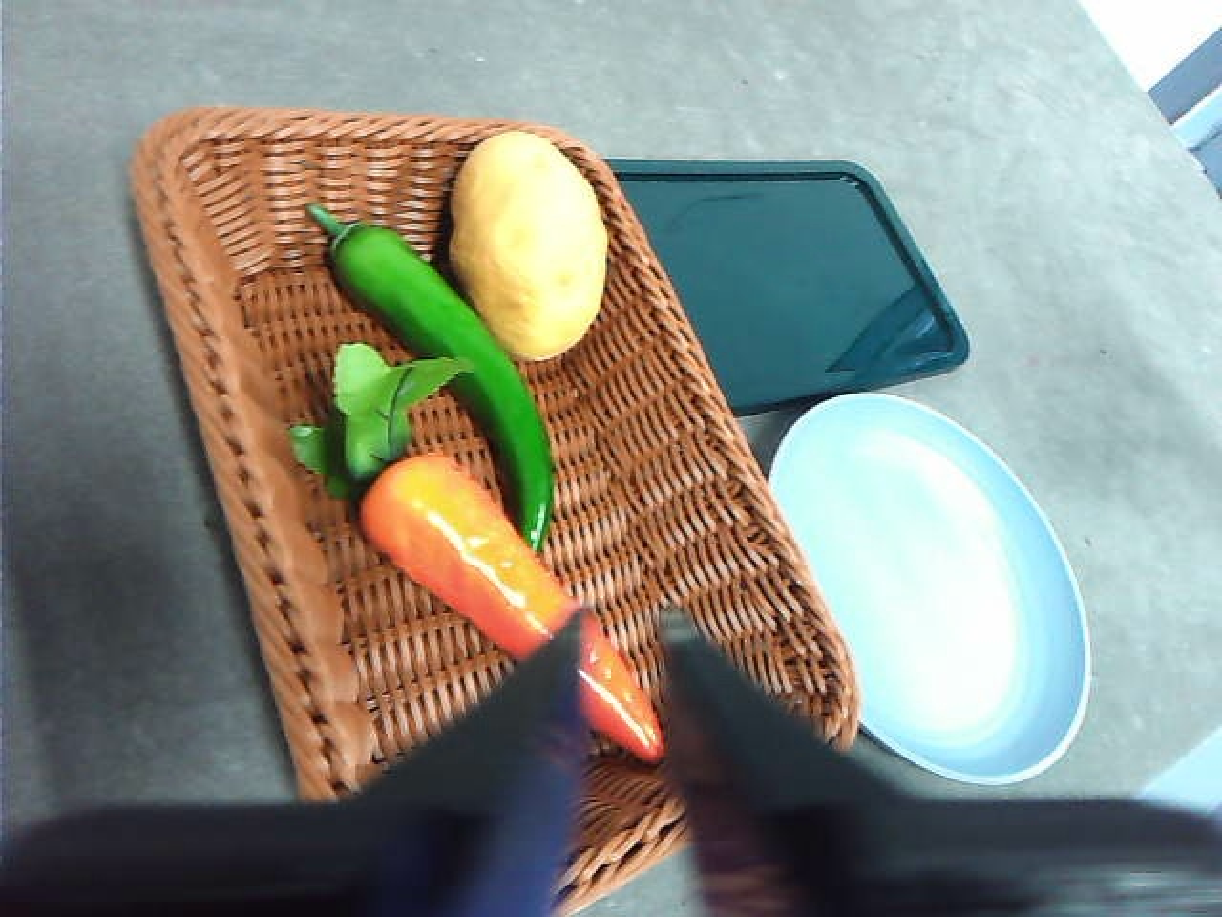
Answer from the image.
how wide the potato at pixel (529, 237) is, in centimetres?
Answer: 6.6 cm.
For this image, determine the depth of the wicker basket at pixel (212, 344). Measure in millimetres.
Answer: 269 mm.
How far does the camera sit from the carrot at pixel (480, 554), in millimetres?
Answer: 295 mm.
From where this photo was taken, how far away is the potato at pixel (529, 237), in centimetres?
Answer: 33.6 cm.
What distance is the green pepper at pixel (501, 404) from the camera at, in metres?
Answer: 0.338 m.
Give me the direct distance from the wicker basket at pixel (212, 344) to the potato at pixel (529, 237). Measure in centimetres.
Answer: 12.3 cm.
